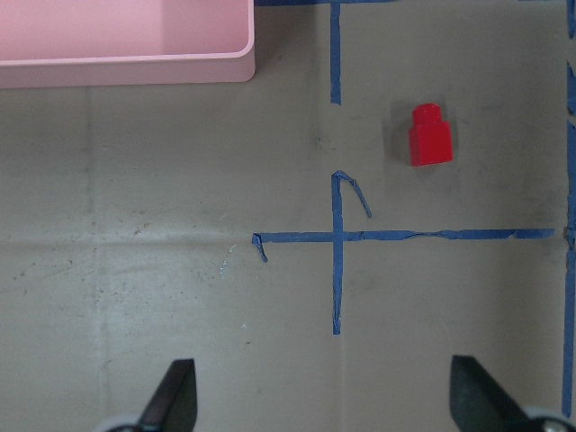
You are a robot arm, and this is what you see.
(1) quick check: the red block left or right of the tool tip
Solution: Right.
(2) In the direction the gripper is pointing, how far off is the red block?
Solution: Approx. 0.247 m.
